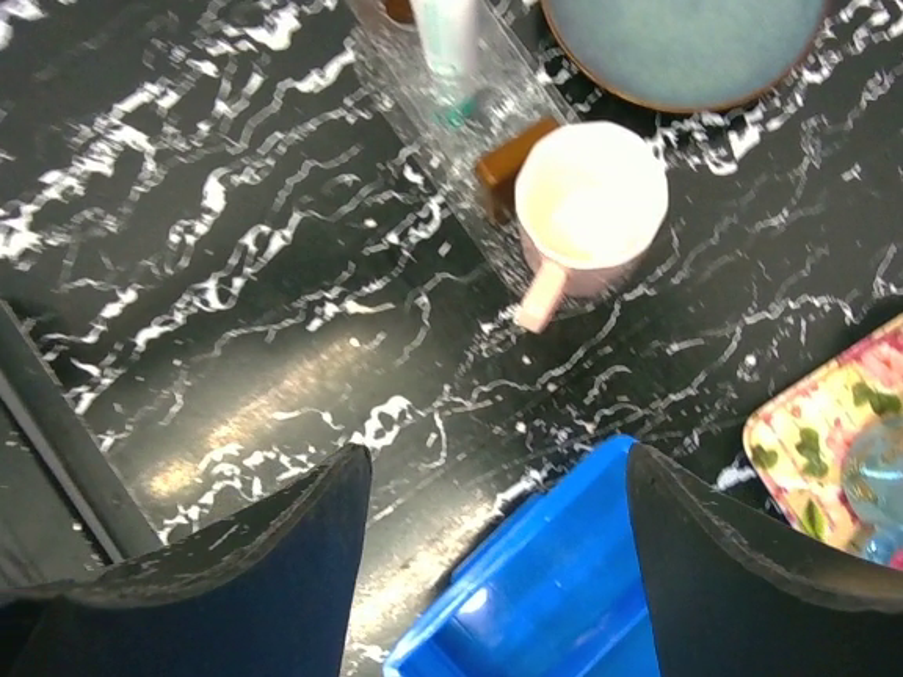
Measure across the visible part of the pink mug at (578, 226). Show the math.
True size ~ 7.6 cm
Endpoints: (521, 227), (659, 226)
Size in pixels = sqrt((659 - 521)**2 + (227 - 226)**2) = 138 px
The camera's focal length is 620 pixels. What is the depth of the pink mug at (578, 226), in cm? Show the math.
Depth = focal length * true size / size in pixels = 620 * 7.6 / 138 = 34.1 cm
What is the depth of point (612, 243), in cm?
33.6
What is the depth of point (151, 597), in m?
0.06
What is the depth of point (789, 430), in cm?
43.6
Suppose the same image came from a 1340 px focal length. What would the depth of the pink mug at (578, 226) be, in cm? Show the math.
Depth = focal length * true size / size in pixels = 1340 * 7.6 / 138 = 73.8 cm
